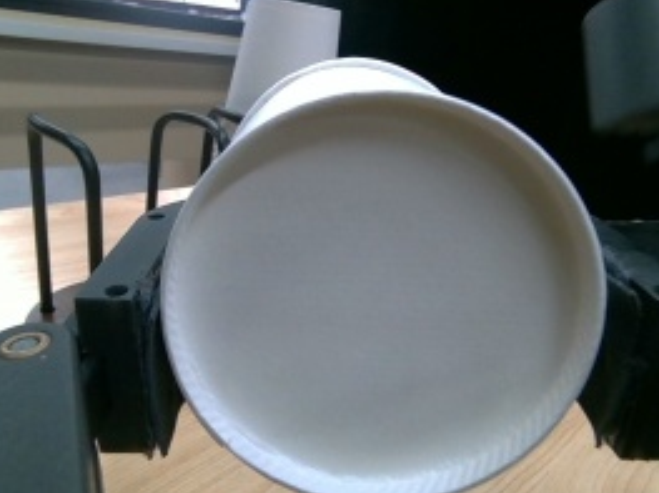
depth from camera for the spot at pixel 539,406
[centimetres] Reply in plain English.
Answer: It's 8.0 cm away.
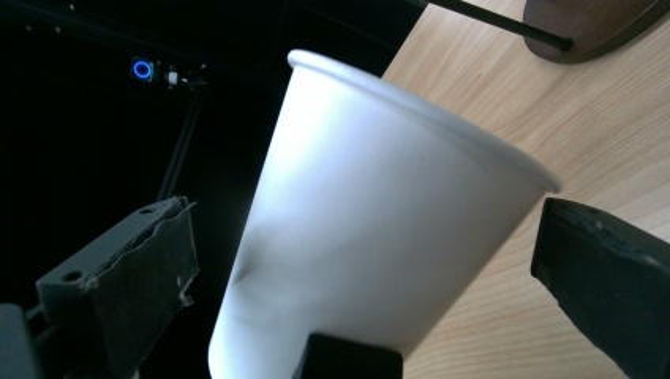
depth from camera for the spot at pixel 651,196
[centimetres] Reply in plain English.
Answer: It's 16.2 cm away.
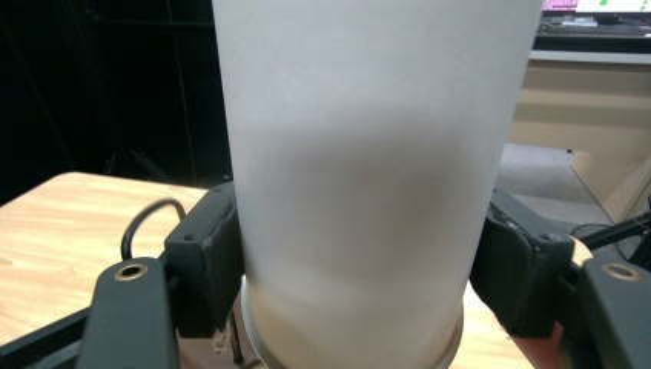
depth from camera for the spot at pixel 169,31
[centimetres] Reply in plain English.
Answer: It's 114.6 cm away.
